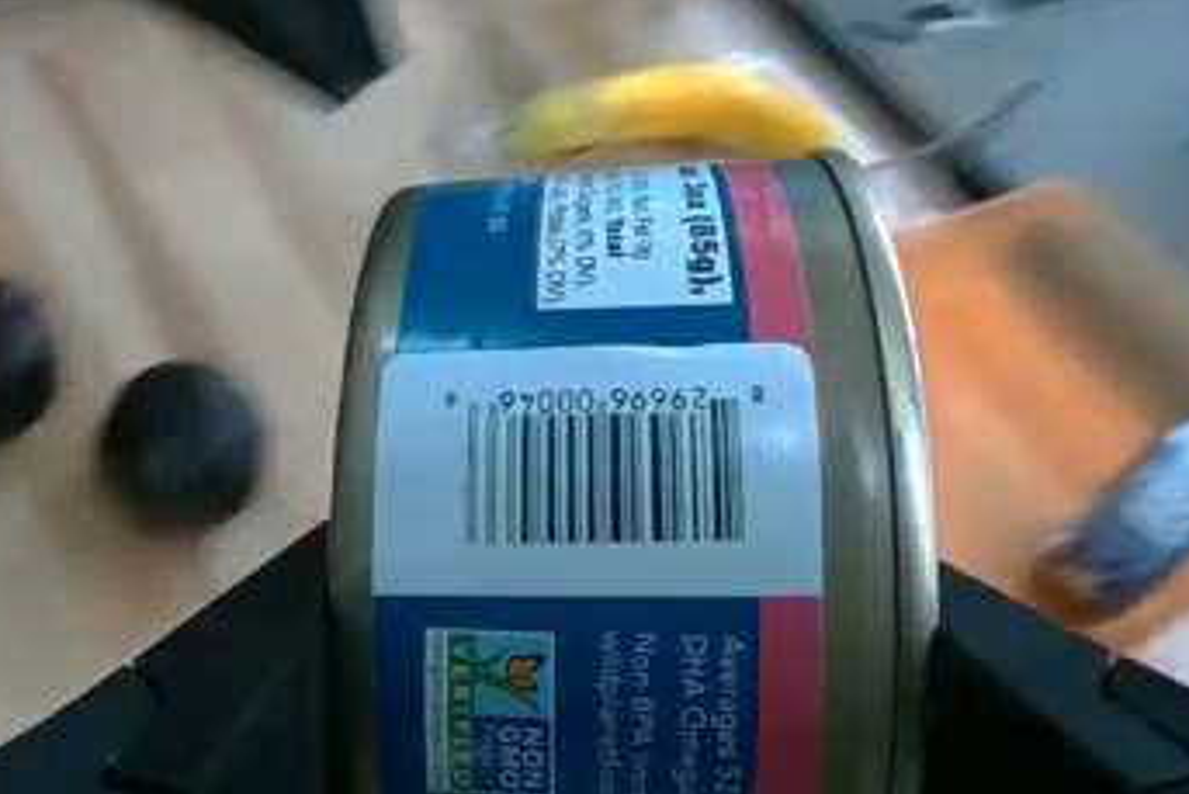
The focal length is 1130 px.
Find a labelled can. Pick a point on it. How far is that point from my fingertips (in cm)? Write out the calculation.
Where the fingertips would meet: pixel (613, 577), depth: about 10.9 cm
Labelled can: pixel (622, 587), depth: about 8.1 cm
Ahead = object depth - fingertip depth = 8.1 - 10.9 = -2.8 cm
Right of the fingertips: about -0.2 cm
Down from the fingertips: about -0.4 cm
Distance = sqrt(ahead^2 + right^2 + down^2) = sqrt((-2.8)^2 + (-0.2)^2 + (-0.4)^2) = 2.8 cm
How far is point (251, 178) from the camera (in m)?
0.499
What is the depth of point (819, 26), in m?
0.668
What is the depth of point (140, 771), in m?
0.061
